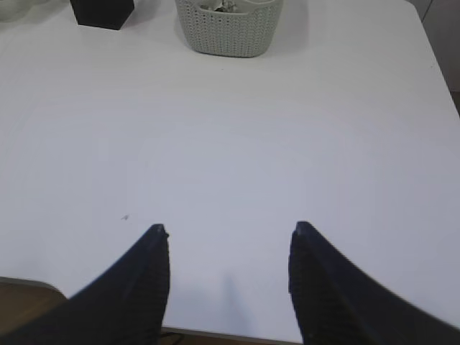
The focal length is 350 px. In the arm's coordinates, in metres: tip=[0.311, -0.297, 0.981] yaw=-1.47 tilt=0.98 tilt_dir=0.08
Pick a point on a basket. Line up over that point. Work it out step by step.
Basket: pixel (238, 35)
Going straight down, the gripper lands at: (220, 320)
Offset right in the image: about 0.029 m
Offset up in the image: about 0.362 m
Image right, in the arm's axes = (cos(yaw), sin(yaw)) = (cos(-1.47), sin(-1.47)) = (0.101, -0.995)
Image up, in the arm's axes = (-sin(yaw), cos(yaw)) = (0.995, 0.101)
Move = offset right * image right + offset up * image up = 0.029 * (0.101, -0.995) + 0.362 * (0.995, 0.101) = (0.363, 0.008) m
New position = tip + move = (0.311, -0.297) + (0.363, 0.008) = (0.674, -0.289) m
Distance to move = sqrt(0.363^2 + 0.008^2) = 0.363 m
Lined up before moving (within 0.02 m)? 0.363 >= 0.02, so no
